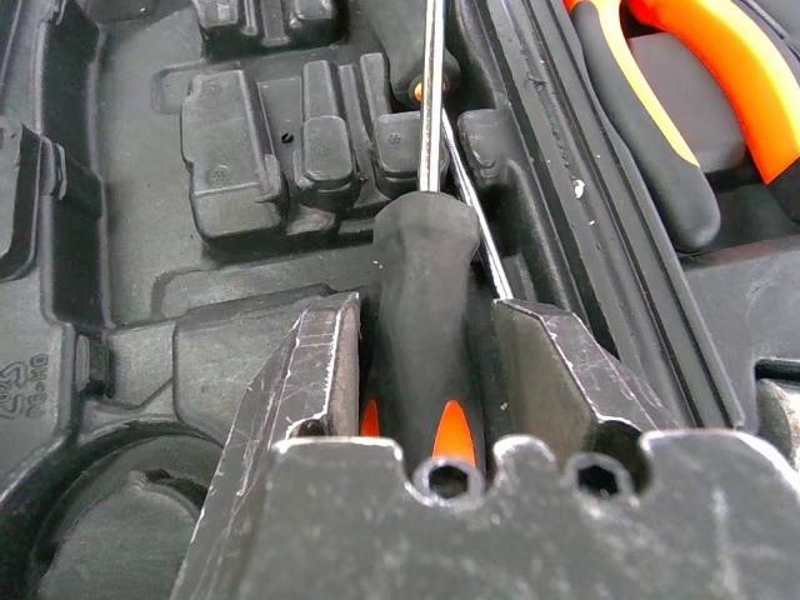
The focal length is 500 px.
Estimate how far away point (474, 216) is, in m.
0.097
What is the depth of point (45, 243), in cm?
11.6
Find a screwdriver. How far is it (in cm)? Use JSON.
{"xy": [423, 281], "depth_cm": 9.1}
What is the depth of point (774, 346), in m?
0.102
